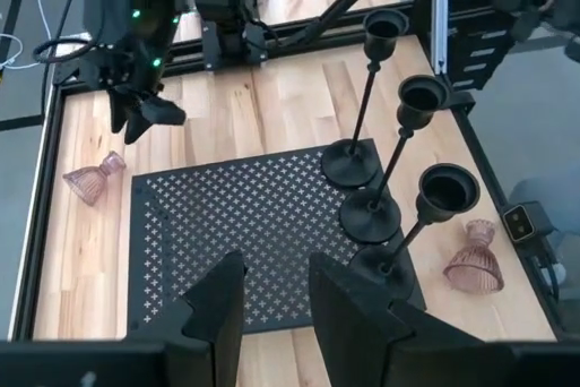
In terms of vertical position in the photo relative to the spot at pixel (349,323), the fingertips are further up.
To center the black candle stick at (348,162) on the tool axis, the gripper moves 0.12 m to the right and 0.05 m down.
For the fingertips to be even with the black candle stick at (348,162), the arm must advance 0.35 m.
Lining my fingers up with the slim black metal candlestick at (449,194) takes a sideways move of 0.11 m to the right.
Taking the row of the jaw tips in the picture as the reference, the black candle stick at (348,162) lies above it.
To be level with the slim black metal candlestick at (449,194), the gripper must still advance 0.11 m.
